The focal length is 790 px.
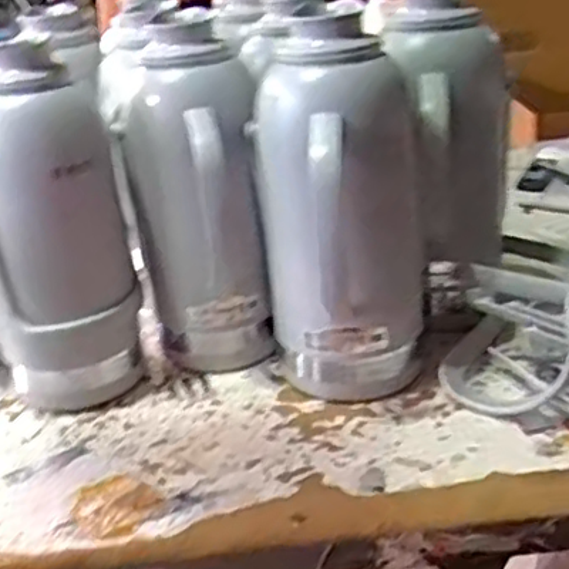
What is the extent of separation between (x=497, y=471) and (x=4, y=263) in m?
0.507

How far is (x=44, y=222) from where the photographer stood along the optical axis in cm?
77.4

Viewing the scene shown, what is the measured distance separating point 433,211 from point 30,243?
16.64 inches

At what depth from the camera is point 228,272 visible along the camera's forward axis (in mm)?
844

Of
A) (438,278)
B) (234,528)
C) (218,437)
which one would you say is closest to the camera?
(234,528)

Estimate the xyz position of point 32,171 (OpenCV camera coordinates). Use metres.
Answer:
(-0.245, -0.109, 0.748)

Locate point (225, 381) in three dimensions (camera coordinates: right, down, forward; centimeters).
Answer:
(-6.7, 11.0, 89.3)

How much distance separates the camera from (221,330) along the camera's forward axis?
0.911 meters

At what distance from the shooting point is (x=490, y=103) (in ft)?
3.031

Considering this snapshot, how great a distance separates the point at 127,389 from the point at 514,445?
41.3cm

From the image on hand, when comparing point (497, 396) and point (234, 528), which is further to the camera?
point (497, 396)

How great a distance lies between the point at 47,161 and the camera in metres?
0.749

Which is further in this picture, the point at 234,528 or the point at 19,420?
the point at 19,420

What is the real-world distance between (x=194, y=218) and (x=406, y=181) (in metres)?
0.218

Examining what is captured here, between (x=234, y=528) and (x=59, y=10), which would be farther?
(x=59, y=10)

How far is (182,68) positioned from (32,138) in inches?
7.35

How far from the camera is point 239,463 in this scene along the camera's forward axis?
29.78 inches

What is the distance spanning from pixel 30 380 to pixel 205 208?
268 mm

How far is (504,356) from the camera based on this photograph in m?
0.869

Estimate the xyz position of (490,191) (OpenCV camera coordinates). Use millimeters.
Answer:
(261, -119, 1018)

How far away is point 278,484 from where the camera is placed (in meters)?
0.721

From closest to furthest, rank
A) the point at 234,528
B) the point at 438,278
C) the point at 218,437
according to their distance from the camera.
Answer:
1. the point at 234,528
2. the point at 218,437
3. the point at 438,278

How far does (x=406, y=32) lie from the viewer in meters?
0.841
